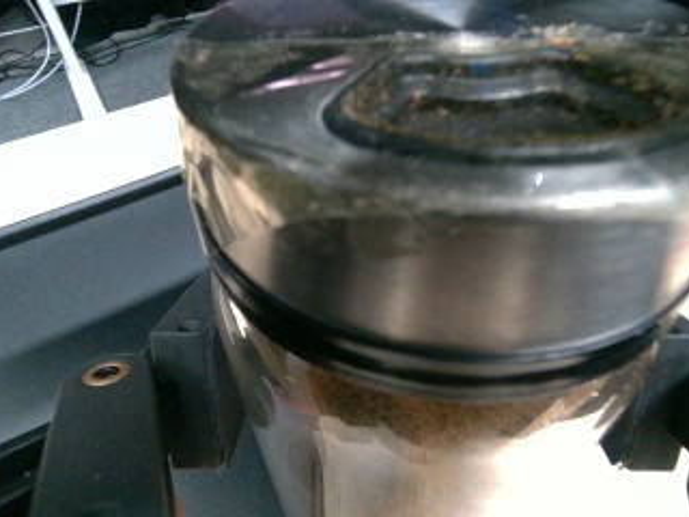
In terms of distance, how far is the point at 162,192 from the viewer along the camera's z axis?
9.18 inches

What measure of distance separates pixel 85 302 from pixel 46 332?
1.7cm

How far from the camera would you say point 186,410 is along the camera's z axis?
0.253 ft

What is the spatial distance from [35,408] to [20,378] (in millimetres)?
15

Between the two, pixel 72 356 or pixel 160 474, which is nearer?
pixel 160 474

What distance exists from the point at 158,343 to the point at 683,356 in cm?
8.3

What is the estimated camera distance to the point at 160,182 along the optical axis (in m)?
0.23

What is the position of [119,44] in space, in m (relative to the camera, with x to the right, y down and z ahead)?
(-0.823, -0.786, 1.743)

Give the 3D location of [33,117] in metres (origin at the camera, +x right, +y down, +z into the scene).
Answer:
(-0.959, -0.436, 1.479)

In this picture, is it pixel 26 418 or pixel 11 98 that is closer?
pixel 26 418

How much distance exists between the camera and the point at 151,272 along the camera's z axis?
0.20 meters

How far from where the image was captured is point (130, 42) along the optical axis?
1752mm

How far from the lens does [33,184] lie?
0.26m

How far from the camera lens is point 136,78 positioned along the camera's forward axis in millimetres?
1598

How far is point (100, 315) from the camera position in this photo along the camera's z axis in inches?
7.28

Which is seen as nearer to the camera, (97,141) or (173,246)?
(173,246)

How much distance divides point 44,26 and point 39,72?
15.0 centimetres

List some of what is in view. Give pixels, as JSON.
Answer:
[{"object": "jar", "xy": [470, 248]}]
